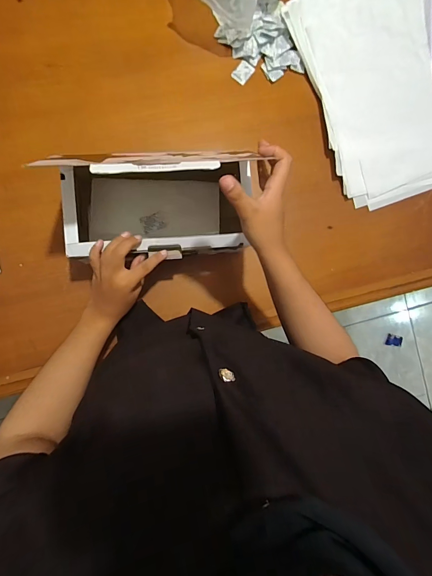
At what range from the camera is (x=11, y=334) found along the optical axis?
0.53m

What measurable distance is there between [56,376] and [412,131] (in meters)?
0.75

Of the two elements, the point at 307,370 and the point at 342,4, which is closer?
the point at 307,370

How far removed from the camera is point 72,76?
560 mm

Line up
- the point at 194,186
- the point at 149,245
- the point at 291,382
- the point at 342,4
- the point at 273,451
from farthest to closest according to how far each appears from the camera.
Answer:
the point at 342,4 → the point at 194,186 → the point at 149,245 → the point at 291,382 → the point at 273,451

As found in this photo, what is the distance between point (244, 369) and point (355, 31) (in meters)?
0.69

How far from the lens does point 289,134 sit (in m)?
0.60

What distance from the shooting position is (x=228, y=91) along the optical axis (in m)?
0.60

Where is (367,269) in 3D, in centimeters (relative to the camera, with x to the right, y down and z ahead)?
(30.0, -3.6, 62.9)

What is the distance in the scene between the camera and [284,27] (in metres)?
0.59

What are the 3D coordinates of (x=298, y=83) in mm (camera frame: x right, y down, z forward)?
(156, -388, 604)

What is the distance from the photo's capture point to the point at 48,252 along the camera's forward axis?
553mm

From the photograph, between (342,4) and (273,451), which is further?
(342,4)

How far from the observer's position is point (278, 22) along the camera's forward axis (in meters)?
0.59

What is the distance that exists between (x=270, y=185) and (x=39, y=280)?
0.42 m

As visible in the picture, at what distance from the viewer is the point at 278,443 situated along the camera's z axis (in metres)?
0.23

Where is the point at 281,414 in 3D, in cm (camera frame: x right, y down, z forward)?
(5.1, 9.9, 24.8)

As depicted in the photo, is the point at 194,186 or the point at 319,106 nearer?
the point at 194,186

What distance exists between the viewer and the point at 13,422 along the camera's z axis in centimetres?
35.6

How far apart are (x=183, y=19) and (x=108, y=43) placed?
0.474ft

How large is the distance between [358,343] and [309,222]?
966 mm

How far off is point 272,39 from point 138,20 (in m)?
0.24

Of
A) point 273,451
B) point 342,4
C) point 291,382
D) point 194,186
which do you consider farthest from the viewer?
point 342,4
